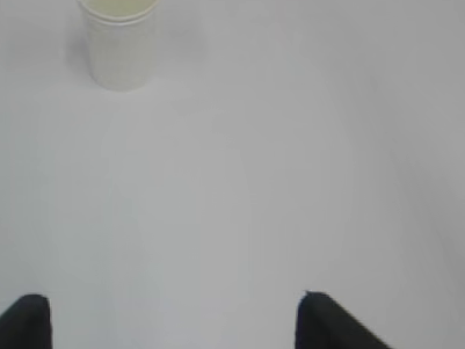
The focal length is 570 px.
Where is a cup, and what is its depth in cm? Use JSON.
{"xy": [120, 24], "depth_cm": 44.1}
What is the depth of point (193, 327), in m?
0.375
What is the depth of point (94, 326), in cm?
37.3
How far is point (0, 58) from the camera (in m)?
0.531
